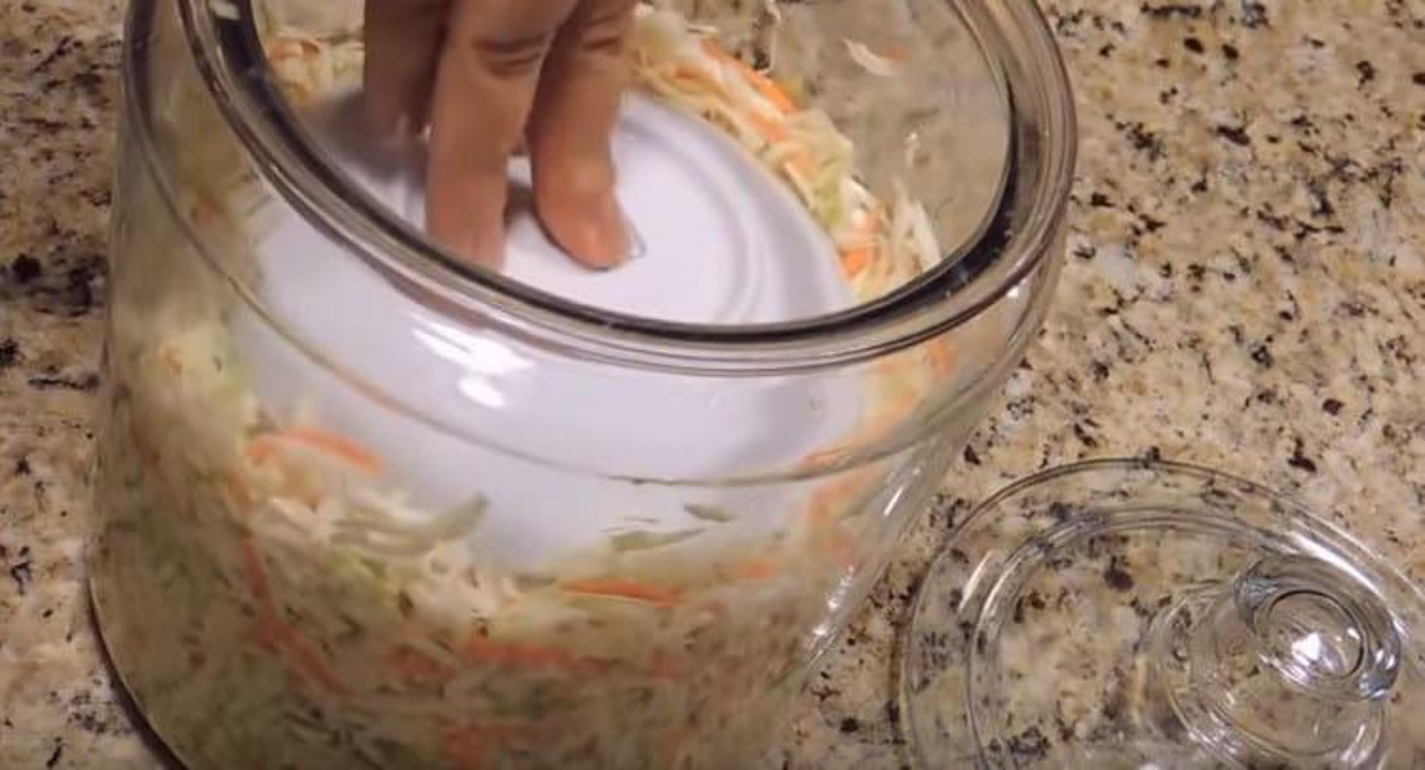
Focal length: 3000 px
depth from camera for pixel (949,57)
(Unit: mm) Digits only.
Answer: 689
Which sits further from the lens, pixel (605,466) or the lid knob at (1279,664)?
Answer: lid knob at (1279,664)
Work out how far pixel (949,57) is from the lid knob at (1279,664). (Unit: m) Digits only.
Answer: 0.161
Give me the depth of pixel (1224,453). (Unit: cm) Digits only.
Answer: 78.9
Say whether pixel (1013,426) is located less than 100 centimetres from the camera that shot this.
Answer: Yes
